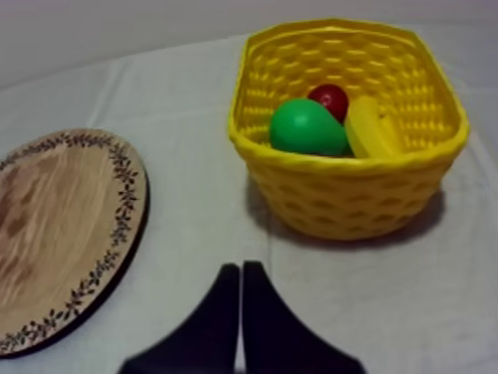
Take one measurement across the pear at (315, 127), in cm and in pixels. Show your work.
True span ≈ 7.0 cm
Opposite edges: (268, 127), (344, 127)
Span in the image = 344 - 268 = 76 px
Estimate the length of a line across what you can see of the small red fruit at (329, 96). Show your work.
True span ≈ 3.8 cm
Opposite edges: (317, 87), (346, 110)
Span in the image = sqrt((346 - 317)^2 + (110 - 87)^2) = 37 px
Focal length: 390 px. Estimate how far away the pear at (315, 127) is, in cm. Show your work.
Depth = focal length * true span / span in the image = 390 * 7.0 / 76 = 35.9 cm
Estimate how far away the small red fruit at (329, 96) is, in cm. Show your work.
Depth = focal length * true span / span in the image = 390 * 3.8 / 37 = 40.1 cm
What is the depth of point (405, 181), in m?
0.24
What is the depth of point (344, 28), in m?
0.37
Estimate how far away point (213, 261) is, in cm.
31.4
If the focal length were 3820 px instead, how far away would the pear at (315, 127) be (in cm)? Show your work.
Depth = focal length * true span / span in the image = 3820 * 7.0 / 76 = 351.8 cm
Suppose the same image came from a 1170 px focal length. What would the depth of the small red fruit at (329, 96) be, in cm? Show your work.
Depth = focal length * true span / span in the image = 1170 * 3.8 / 37 = 120.2 cm
